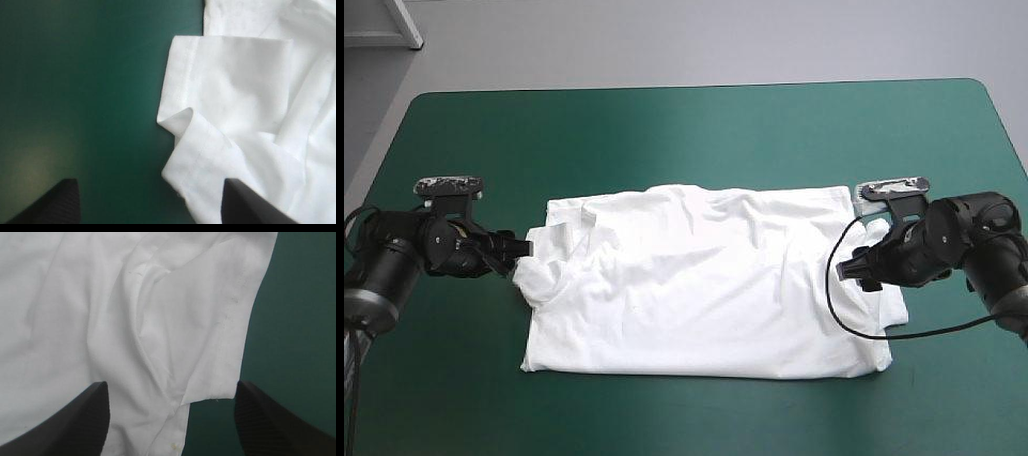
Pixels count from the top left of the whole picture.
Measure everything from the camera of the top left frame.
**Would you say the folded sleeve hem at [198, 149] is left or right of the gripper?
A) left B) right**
B

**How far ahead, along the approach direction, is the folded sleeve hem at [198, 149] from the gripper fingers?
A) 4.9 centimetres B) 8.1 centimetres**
B

